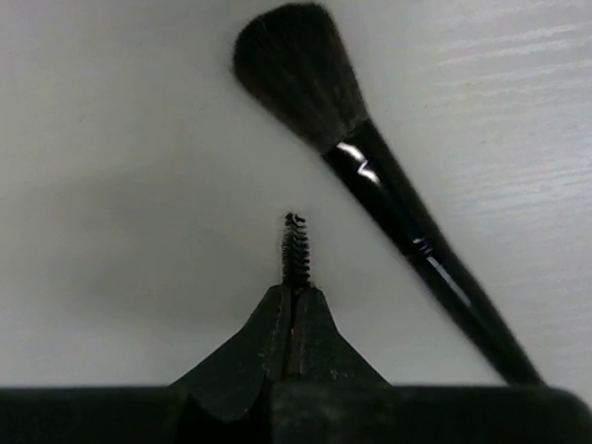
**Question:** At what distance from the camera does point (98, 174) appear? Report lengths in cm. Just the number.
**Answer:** 14.1

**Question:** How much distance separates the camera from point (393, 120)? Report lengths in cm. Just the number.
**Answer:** 12.7

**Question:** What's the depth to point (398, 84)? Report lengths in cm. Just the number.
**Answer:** 12.3

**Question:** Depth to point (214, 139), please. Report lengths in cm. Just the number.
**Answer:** 13.3

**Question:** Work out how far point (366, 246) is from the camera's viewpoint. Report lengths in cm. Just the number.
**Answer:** 14.2

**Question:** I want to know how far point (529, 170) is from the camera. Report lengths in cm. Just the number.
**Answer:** 12.9

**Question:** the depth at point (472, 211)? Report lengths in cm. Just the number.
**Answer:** 13.5

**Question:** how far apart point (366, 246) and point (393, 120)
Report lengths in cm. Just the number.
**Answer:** 3.5

